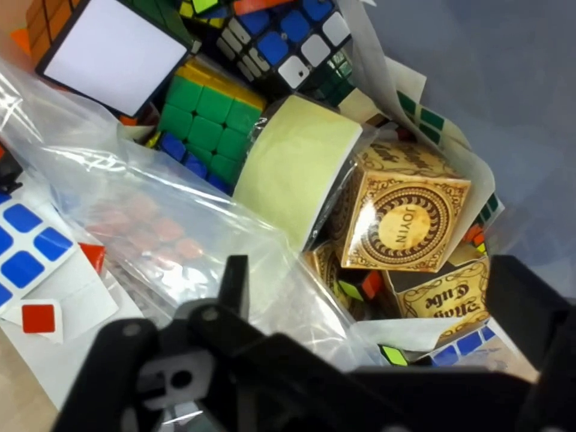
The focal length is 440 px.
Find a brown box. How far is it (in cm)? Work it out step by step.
Location: (401, 200)
Edges: (343, 191), (452, 230)
Size in the image = sqrt((452 - 343)^2 + (230 - 191)^2) = 116 px
True size: about 6.2 cm
Distance from the camera = focal length * true size / size in the image = 440 * 6.2 / 116 = 23.5 cm
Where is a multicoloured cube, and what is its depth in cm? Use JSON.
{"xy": [111, 45], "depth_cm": 21.3}
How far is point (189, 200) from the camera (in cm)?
22.4
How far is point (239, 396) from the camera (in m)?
0.097
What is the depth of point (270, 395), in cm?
8.8
